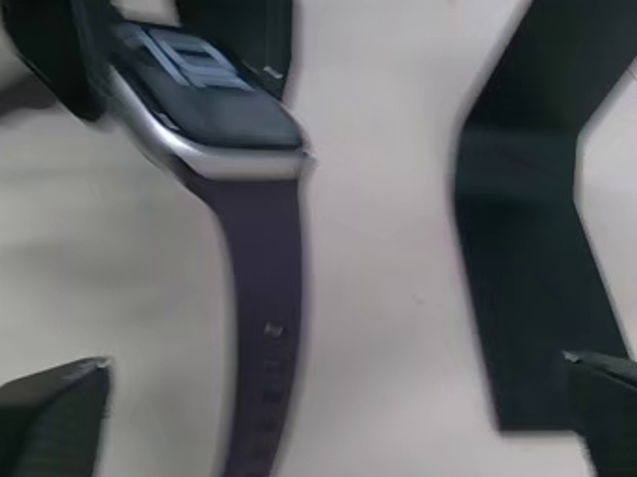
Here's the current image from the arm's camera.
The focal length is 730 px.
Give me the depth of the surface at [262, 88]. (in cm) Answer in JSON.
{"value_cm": 13.3}
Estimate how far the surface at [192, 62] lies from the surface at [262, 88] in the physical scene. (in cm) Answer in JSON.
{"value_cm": 1.3}
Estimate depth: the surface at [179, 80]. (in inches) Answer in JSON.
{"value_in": 4.8}
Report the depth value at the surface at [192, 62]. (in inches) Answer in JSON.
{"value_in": 5.1}
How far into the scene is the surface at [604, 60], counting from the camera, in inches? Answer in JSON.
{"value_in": 10.9}
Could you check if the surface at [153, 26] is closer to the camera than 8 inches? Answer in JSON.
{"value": true}
